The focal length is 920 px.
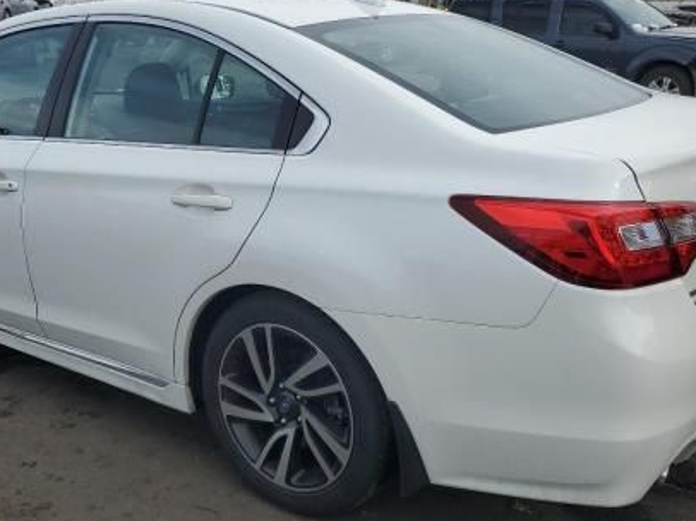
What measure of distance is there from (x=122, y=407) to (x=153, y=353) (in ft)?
2.57

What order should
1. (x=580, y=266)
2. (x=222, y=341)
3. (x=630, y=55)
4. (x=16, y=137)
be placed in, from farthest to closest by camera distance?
(x=630, y=55) → (x=16, y=137) → (x=222, y=341) → (x=580, y=266)

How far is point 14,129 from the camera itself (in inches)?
145

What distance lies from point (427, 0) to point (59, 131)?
33.1 metres

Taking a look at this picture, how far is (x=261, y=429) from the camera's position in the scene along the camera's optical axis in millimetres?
3144

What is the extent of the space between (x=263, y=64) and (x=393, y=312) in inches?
38.1

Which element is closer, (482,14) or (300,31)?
(300,31)

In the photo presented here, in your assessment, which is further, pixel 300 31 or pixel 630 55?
pixel 630 55

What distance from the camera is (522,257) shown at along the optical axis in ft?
7.86

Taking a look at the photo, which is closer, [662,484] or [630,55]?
[662,484]

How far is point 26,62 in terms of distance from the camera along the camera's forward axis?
374cm

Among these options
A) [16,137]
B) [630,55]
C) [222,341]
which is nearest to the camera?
[222,341]

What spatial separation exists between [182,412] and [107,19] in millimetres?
1539

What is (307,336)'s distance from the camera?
279 centimetres

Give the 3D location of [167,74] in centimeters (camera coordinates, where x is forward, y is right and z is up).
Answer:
(327, -65, 67)

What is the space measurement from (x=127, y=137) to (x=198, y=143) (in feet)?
1.20

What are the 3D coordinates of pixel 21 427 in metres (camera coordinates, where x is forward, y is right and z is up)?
(3.68, -1.35, -0.69)

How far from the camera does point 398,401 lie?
8.69 ft

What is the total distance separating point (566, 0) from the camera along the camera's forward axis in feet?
43.2

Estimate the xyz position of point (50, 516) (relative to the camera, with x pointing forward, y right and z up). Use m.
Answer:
(3.05, -1.02, -0.88)

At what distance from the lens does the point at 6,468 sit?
11.0ft

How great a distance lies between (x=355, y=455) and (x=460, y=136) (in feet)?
3.30

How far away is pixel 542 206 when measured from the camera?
240 cm
